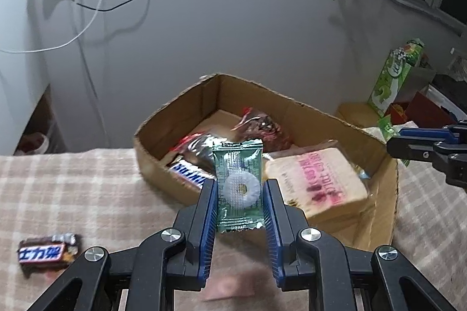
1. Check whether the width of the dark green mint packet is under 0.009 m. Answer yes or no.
No.
